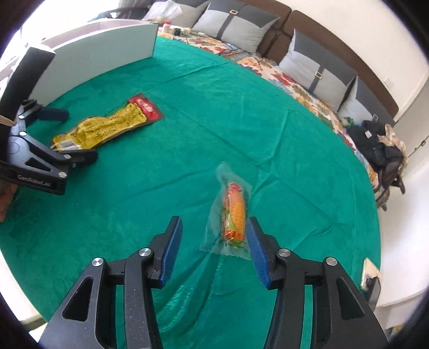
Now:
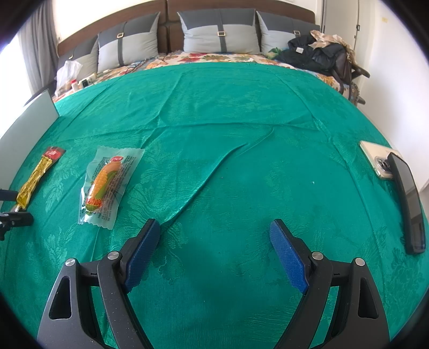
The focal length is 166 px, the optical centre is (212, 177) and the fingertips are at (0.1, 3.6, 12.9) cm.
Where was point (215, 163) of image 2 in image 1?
[300, 238]
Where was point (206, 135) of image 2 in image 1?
[300, 207]
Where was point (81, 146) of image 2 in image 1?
[188, 129]
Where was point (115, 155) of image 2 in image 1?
[234, 181]
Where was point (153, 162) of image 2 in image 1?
[265, 211]
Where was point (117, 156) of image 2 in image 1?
[236, 184]
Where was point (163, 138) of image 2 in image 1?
[275, 191]
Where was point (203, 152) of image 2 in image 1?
[295, 222]
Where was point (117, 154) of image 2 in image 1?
[235, 180]
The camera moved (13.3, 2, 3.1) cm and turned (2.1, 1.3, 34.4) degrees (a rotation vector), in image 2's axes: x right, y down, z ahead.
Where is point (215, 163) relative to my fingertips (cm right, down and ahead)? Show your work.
Same point in image 1: (300, 238)
Lens distortion: too large to triangulate
Estimated depth ≈ 15.5 cm
Right of the camera = (x − centre x) × depth / focal length = (215 − 212) × 15.5 / 166 = 0.3 cm
Down from the camera = (y − centre y) × depth / focal length = (163 − 177) × 15.5 / 166 = -1.3 cm
From the fingertips = (right, down, depth) − fingertips = (0.3, -1.3, 15.5) − (0.1, 3.6, 12.9) = (0.2, -4.9, 2.6) cm
Between the fingers? no
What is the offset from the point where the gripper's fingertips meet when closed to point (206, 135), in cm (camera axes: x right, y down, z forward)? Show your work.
Same point in image 1: (300, 207)
Lens distortion: too large to triangulate
Estimated depth ≈ 18.3 cm
Right of the camera ≈ -0.7 cm
Down from the camera ≈ -4.8 cm
From the fingertips = (right, down, depth) − fingertips = (-0.7, -4.8, 18.3) − (0.1, 3.6, 12.9) = (-0.8, -8.4, 5.4) cm
Between the fingers? no
